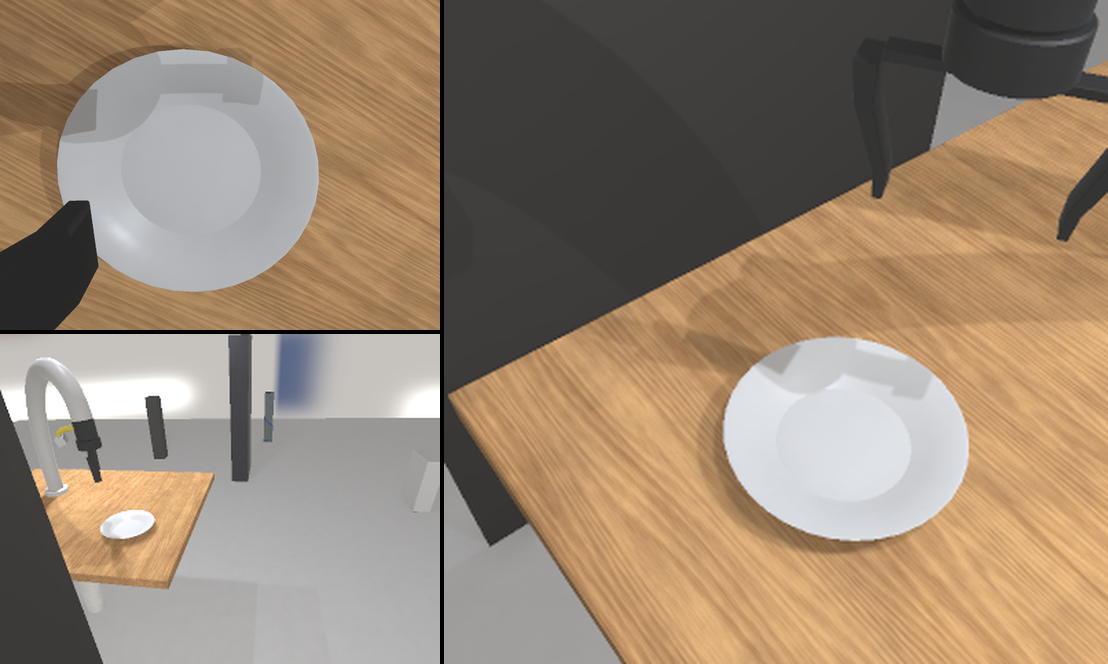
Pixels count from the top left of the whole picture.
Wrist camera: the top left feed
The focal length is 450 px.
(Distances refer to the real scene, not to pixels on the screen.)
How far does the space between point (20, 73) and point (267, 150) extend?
0.17 m

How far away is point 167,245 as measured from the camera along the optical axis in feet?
1.10

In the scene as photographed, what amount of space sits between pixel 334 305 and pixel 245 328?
7.5 cm

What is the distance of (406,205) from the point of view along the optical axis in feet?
1.07

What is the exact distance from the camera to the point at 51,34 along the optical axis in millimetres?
292

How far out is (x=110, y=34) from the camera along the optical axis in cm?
29.1

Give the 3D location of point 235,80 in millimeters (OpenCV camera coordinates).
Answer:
(10, -52, 283)

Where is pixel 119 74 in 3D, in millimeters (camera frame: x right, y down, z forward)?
(-61, -55, 279)

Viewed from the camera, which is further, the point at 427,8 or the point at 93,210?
the point at 93,210

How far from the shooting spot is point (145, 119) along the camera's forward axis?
0.31 m

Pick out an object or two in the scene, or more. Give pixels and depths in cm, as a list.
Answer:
- plate (190, 169): 31.7 cm

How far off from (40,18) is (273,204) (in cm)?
19.4

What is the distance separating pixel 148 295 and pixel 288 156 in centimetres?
16.0

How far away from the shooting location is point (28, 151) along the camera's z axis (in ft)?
1.05

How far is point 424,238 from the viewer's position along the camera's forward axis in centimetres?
33.6

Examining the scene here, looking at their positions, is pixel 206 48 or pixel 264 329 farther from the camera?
pixel 264 329

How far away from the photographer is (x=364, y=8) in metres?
0.28
